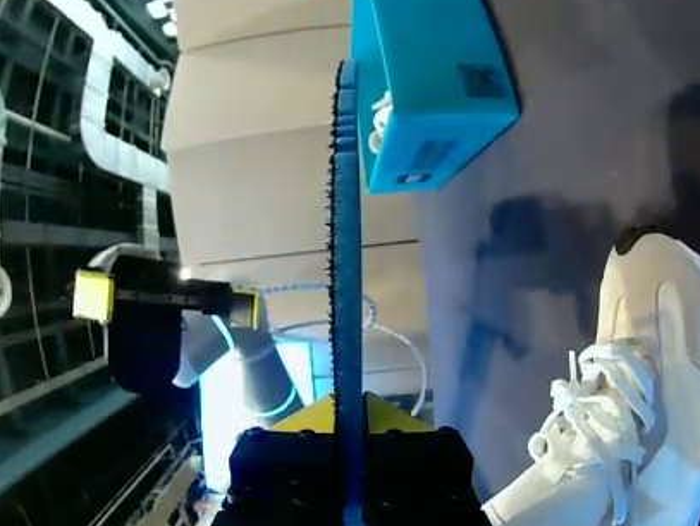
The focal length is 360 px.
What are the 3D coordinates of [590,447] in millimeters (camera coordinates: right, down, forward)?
(115, 89, 129)

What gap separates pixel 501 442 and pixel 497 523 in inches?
15.33

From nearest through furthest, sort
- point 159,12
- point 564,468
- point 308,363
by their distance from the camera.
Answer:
point 564,468
point 308,363
point 159,12

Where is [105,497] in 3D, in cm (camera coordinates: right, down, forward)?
(-413.5, 397.2, 410.2)

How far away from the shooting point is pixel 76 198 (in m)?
4.41

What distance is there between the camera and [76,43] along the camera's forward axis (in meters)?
3.56

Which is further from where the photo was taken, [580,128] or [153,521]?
[153,521]

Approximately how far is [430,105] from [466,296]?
0.36 meters

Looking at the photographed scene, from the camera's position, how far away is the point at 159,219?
6257 millimetres

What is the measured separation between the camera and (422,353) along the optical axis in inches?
84.06

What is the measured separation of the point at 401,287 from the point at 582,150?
1.83m

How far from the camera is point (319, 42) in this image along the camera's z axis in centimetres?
188.8

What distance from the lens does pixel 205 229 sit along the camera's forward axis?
190.4cm

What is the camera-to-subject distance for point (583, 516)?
0.11 meters

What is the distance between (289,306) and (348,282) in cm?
199.3

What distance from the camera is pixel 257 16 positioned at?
181.0 centimetres

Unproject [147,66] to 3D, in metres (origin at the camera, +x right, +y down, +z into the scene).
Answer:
(-3.810, -3.682, 5.275)

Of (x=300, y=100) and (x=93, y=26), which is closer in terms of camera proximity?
(x=300, y=100)

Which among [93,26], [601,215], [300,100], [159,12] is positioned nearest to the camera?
[601,215]

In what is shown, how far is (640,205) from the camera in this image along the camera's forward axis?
186 mm

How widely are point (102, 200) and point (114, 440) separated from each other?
412.9 centimetres

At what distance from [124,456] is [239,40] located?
6586 mm

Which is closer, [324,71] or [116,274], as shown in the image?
[116,274]
